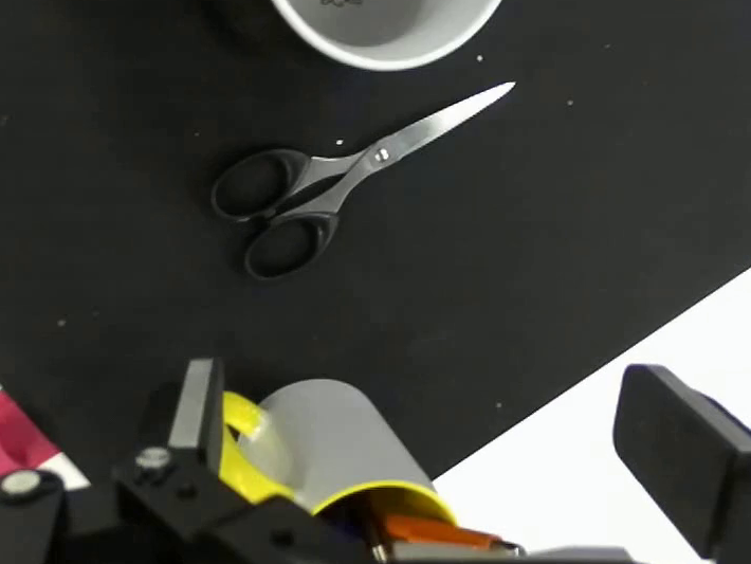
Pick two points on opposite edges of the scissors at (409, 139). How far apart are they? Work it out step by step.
Real span ≈ 13.9 cm
Opposite edges: (261, 219), (514, 84)
Span in the image = √((514 − 261)² + (219 − 84)²) = 287 px
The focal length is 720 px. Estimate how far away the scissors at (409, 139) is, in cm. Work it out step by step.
Depth = focal length × real span / span in the image = 720 × 13.9 / 287 = 34.9 cm
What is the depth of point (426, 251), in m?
0.367
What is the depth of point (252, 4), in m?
0.312
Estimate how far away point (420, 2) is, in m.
0.287
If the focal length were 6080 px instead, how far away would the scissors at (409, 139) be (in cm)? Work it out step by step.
Depth = focal length × real span / span in the image = 6080 × 13.9 / 287 = 294.5 cm
